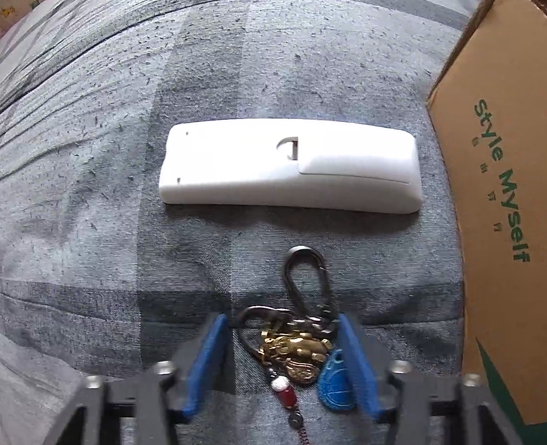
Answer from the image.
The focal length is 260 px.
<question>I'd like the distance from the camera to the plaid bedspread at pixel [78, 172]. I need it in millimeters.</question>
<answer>Close to 138 mm.</answer>
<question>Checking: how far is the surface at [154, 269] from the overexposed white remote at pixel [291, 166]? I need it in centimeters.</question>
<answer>Just about 8.6 cm.</answer>
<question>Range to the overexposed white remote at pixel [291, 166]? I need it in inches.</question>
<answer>About 4.4 in.</answer>
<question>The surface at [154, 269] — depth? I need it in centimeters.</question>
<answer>Estimated at 12.1 cm.</answer>
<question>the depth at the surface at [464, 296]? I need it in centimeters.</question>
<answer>10.6 cm from the camera.</answer>
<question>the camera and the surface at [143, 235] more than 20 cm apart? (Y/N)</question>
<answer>N</answer>
